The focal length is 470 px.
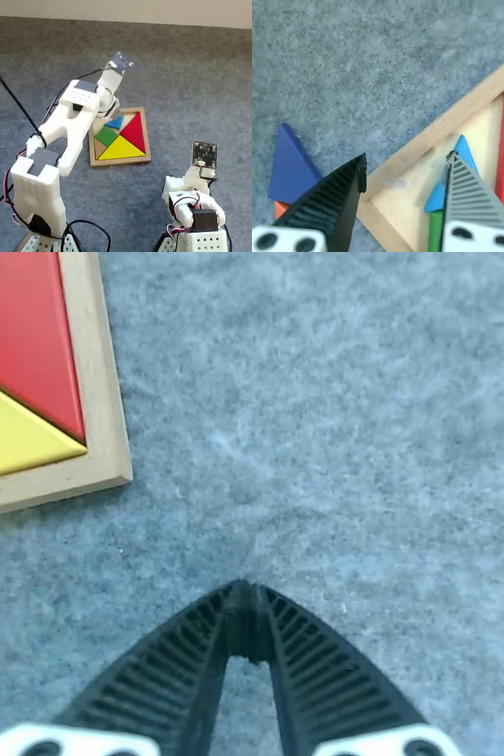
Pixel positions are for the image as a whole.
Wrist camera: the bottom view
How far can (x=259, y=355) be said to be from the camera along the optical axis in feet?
0.478

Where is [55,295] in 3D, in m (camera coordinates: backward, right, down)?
(-0.151, -0.060, -0.065)

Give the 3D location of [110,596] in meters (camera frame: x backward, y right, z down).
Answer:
(-0.144, -0.042, 0.028)

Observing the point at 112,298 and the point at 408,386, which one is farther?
the point at 112,298

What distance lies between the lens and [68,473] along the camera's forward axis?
0.467 feet

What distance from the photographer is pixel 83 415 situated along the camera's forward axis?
0.473 feet

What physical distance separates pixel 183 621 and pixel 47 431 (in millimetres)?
74

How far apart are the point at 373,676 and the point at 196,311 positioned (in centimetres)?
12.0

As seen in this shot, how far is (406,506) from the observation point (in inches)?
5.16

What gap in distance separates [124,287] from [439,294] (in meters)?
0.099

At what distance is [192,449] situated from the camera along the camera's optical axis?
14.5cm

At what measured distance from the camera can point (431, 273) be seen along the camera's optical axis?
139 mm

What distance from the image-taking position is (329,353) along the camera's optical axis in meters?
0.142

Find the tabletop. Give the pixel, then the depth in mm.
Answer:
(404,462), 133 mm

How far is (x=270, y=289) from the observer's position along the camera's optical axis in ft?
0.486

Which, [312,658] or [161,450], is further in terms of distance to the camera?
[161,450]

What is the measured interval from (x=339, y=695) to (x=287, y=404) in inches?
3.35

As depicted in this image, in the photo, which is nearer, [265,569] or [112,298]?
[265,569]
